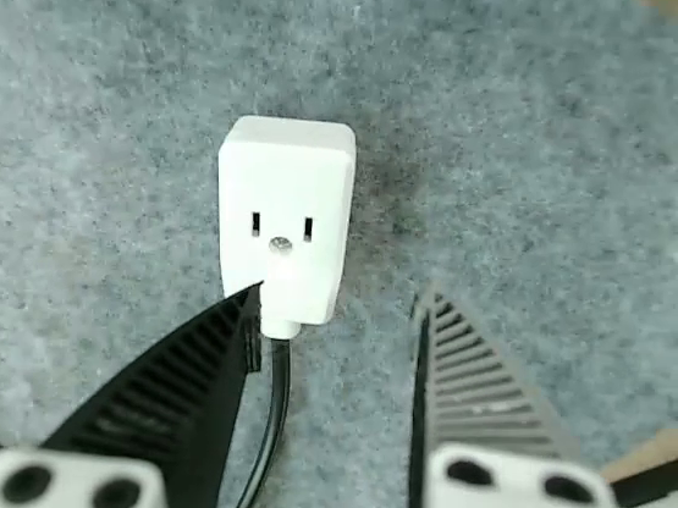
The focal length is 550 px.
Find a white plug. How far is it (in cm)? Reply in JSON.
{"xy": [285, 169], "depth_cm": 11.7}
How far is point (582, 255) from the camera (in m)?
0.143
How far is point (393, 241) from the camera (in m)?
0.146
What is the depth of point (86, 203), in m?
0.151
